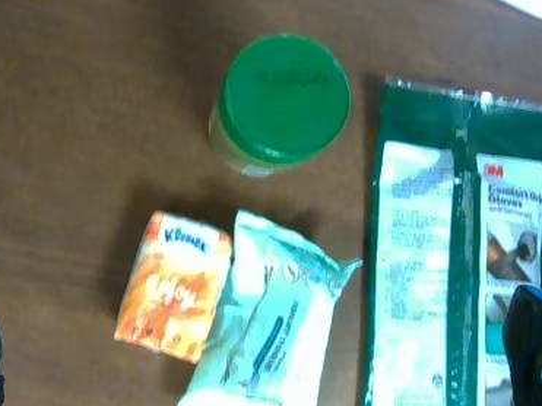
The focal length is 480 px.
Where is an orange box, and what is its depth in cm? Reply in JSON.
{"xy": [183, 260], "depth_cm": 27.6}
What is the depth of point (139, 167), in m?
0.31
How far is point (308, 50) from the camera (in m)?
0.25
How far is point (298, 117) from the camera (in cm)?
24.2
